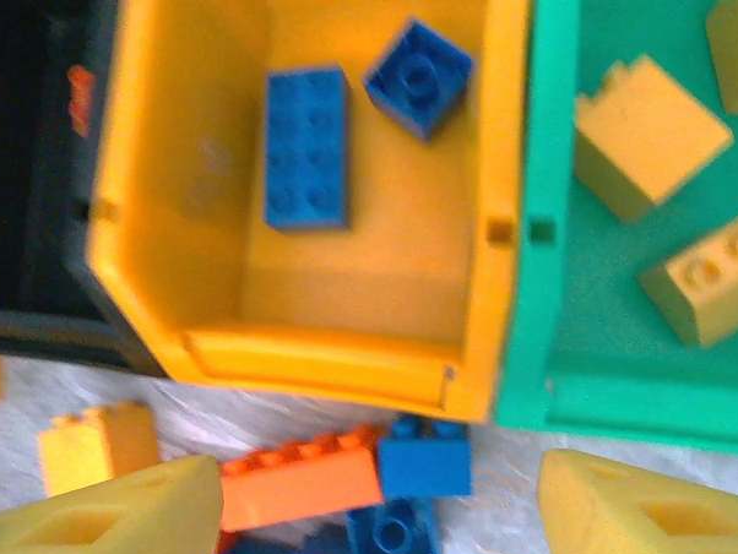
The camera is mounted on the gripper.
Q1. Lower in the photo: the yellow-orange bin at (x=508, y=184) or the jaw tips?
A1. In the photo, the jaw tips appear lower than the yellow-orange bin at (x=508, y=184).

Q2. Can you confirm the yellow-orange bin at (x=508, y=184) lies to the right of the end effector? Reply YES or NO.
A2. YES

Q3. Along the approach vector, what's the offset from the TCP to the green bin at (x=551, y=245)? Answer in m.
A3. Estimated 0.039 meters.

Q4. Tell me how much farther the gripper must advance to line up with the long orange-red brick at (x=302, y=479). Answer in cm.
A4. 5.9 centimeters forward.

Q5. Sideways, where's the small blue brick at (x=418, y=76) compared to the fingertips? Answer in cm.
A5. For the small blue brick at (x=418, y=76): 1.7 centimeters right.

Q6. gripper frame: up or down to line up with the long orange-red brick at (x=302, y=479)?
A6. In the gripper's own frame, pointing straight at the long orange-red brick at (x=302, y=479) requires the gripper to move down.

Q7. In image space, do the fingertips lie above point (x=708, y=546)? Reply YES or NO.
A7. YES.

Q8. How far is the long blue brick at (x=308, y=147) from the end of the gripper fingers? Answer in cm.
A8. About 13.6 centimeters.

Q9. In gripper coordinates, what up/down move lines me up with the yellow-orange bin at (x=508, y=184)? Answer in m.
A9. The gripper's vertical error to the yellow-orange bin at (x=508, y=184), expressed in its own frame, is 0.046 meters up.

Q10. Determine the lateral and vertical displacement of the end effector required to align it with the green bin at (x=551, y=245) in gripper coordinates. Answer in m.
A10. The in-plane displacement from the gripper axis to the green bin at (x=551, y=245) amounts to 0.041 meters right and 0.034 meters up.

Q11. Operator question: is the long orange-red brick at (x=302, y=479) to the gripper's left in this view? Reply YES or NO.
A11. YES

